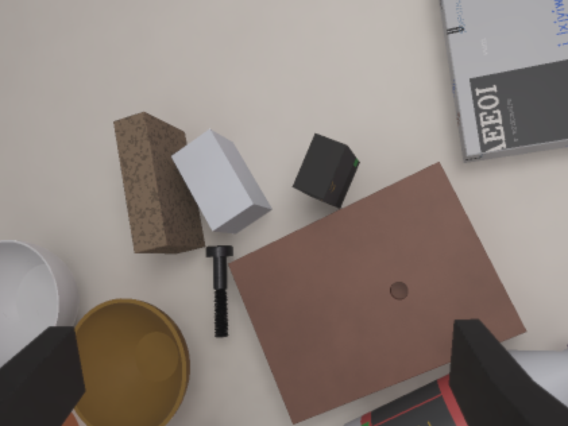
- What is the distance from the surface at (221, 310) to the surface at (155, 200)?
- roughly 0.11 m
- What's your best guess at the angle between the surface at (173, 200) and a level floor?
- roughly 90°
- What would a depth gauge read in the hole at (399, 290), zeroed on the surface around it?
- roughly 0.01 m
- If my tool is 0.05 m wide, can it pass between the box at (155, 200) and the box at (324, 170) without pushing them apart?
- yes
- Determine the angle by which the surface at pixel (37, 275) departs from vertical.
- roughly 89°
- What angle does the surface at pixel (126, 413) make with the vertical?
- roughly 32°
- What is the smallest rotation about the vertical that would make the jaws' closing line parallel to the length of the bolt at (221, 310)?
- roughly 89°
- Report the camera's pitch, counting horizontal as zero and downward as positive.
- roughly 72°
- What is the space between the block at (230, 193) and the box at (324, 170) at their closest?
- roughly 0.04 m
